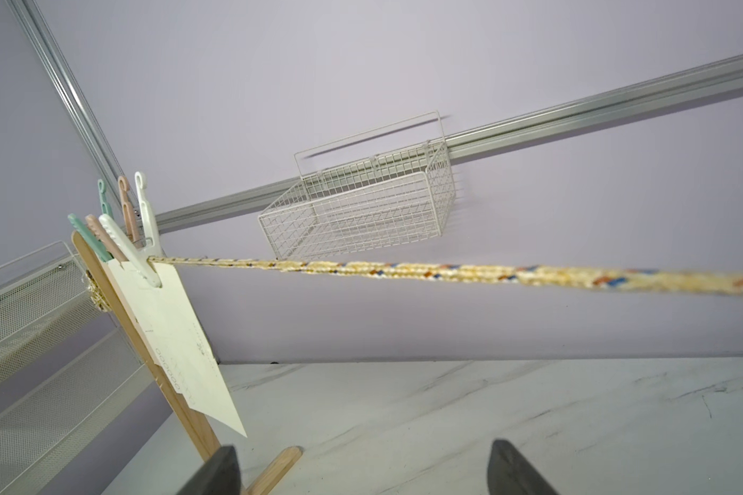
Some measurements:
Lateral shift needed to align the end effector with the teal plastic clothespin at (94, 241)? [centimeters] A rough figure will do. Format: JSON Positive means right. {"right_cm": -27}
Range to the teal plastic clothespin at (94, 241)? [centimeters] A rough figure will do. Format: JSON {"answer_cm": 36}
